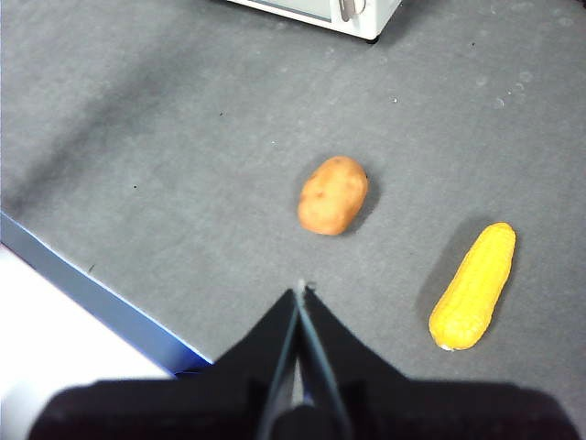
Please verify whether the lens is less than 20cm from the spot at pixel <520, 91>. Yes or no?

no

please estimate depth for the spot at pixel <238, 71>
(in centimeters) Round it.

around 58cm

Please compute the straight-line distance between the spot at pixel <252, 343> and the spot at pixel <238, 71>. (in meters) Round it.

around 0.55m

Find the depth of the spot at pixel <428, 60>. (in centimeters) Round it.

around 54cm

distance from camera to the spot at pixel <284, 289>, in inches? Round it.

around 17in

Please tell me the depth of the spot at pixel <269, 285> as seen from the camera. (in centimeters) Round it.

around 44cm

